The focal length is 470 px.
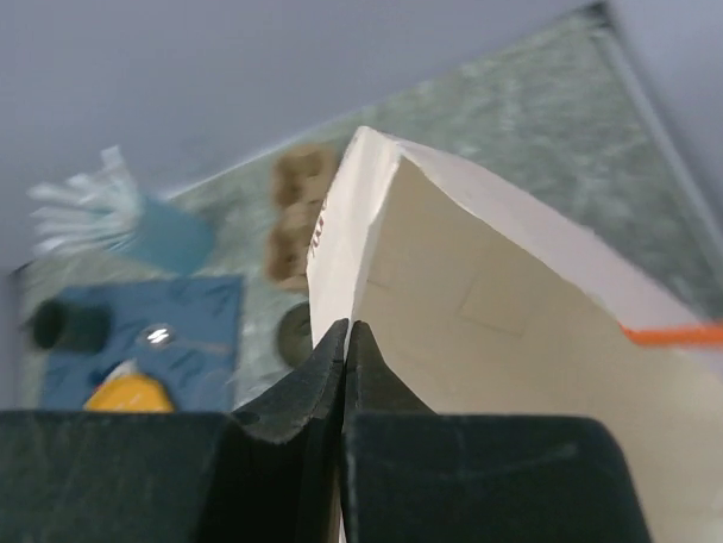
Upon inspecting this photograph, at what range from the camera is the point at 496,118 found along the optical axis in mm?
662

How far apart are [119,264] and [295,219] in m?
0.413

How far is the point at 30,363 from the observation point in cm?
89.2

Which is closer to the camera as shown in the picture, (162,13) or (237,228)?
(162,13)

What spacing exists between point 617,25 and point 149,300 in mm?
834

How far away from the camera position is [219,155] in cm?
79.3

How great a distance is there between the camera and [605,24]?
2.131 ft

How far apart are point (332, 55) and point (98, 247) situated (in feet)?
1.414

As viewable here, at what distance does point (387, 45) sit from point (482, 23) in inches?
5.42

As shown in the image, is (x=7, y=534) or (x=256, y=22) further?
(x=256, y=22)

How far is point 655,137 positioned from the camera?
577 millimetres

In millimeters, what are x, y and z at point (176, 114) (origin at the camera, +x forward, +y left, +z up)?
(689, 272, 230)

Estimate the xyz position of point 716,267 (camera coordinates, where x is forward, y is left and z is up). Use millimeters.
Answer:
(516, -400, 5)

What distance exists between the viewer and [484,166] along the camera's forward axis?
65.0 centimetres

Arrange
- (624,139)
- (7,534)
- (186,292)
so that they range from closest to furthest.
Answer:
(7,534), (624,139), (186,292)

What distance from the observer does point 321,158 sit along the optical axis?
2.233 ft

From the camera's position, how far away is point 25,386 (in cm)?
88.0

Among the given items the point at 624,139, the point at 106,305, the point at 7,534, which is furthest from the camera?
the point at 106,305

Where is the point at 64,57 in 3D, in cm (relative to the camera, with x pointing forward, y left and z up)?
(56.5, 35.9, 25.8)

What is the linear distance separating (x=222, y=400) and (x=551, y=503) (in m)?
0.729

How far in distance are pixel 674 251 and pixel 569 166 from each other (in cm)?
16.4

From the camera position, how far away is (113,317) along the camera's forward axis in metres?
0.828

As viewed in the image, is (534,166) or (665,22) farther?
(534,166)
